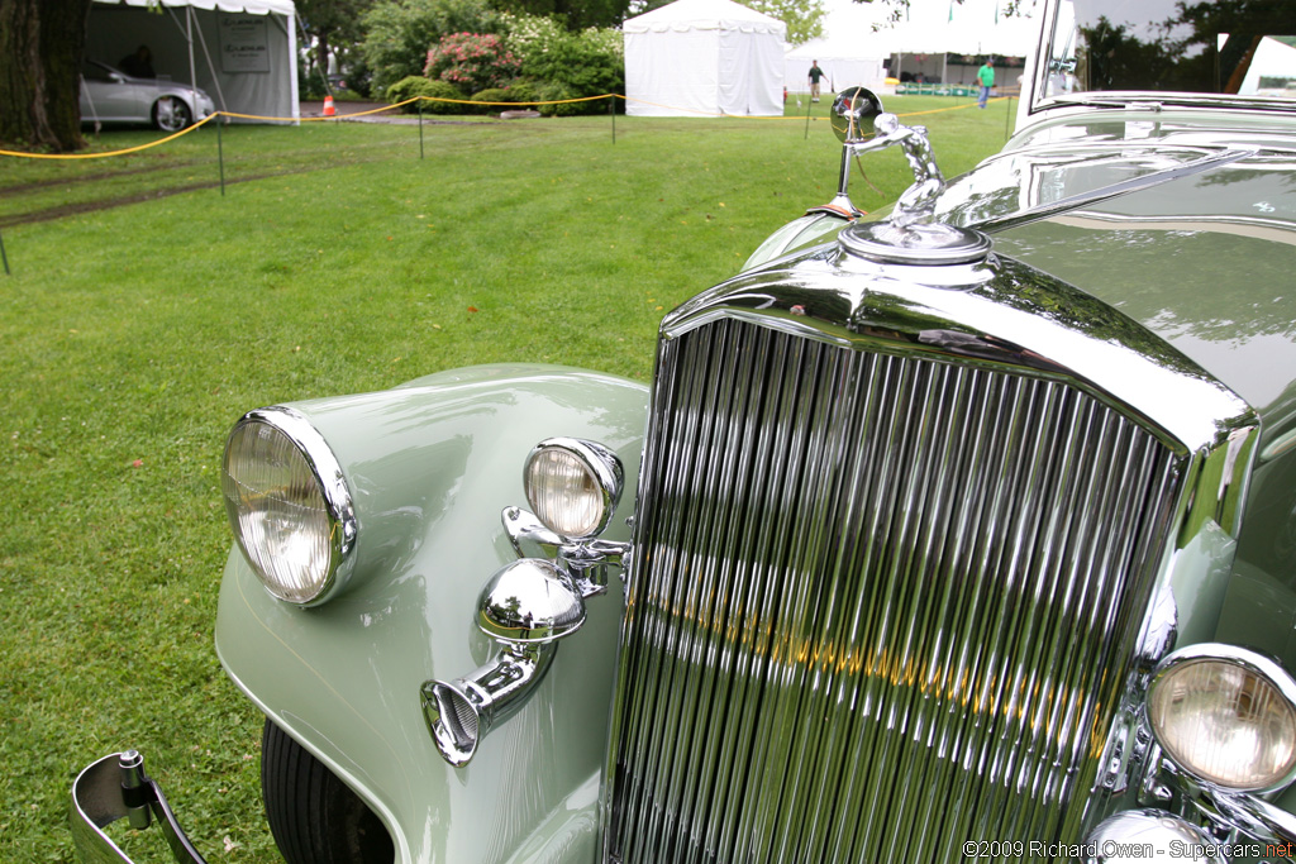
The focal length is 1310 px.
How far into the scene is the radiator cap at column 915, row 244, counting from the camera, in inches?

49.7 inches

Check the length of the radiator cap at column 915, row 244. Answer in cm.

14.6 centimetres

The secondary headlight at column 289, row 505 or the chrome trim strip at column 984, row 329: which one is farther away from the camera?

the secondary headlight

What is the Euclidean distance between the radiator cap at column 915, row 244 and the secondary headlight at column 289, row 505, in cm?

77.7 centimetres

